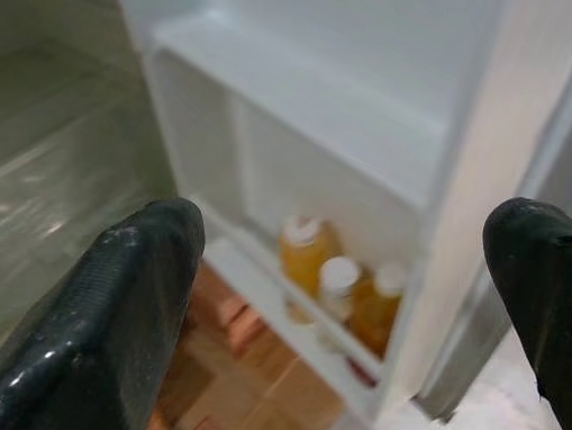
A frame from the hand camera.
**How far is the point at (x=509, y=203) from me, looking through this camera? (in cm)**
Somewhere near 10 centimeters.

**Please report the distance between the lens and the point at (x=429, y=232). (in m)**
Looks like 0.27 meters.

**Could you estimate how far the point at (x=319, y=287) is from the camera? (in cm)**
Maybe 51 centimeters.

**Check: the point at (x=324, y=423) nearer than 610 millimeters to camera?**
No.

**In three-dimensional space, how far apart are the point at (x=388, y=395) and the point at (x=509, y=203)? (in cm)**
I'd say 40 centimeters.

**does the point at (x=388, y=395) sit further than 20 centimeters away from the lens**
Yes.

